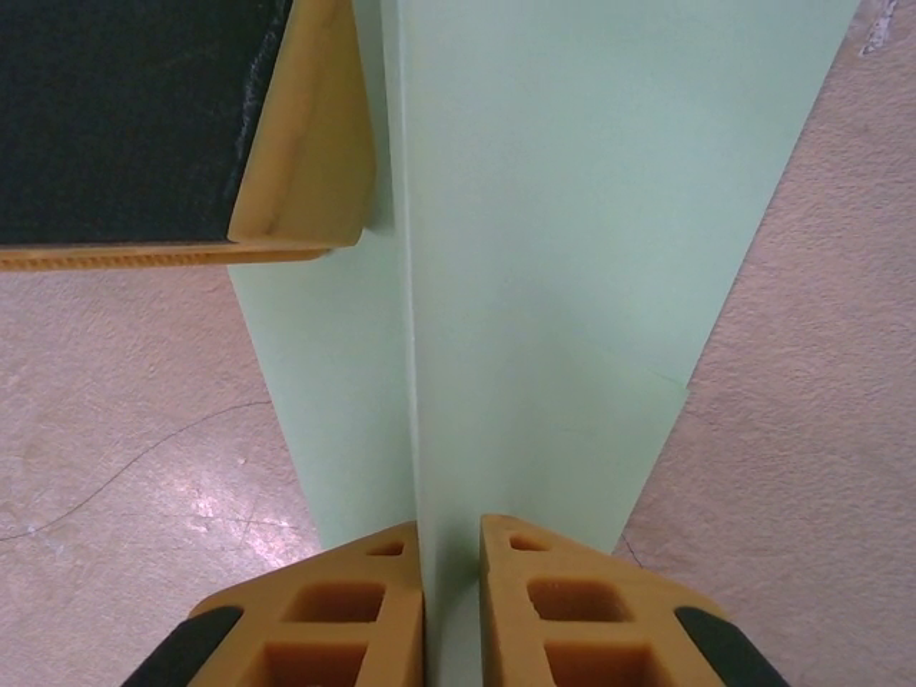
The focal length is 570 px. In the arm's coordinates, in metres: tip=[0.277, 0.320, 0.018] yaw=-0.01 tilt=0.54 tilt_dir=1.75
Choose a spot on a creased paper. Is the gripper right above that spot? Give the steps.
Creased paper: pixel (573, 286)
Spot straight below the gripper: (458, 543)
Gap right in the image ≈ 0.020 m
Gap up in the image ≈ 0.043 m
Image right, in the arm's axes = (cos(yaw), sin(yaw)) = (cos(-0.01), sin(-0.01)) = (1.000, -0.010)
Image up, in the arm's axes = (-sin(yaw), cos(yaw)) = (0.010, 1.000)
Move = gap right × image right + gap up × image up = 0.020 × (1.000, -0.010) + 0.043 × (0.010, 1.000) = (0.020, 0.043) m
New position = tip + move = (0.277, 0.320) + (0.020, 0.043) = (0.297, 0.363) m
Distance to move = √(0.020² + 0.043²) = 0.047 m
Lined up (within 0.02 m)? 0.047 ≥ 0.02, so no
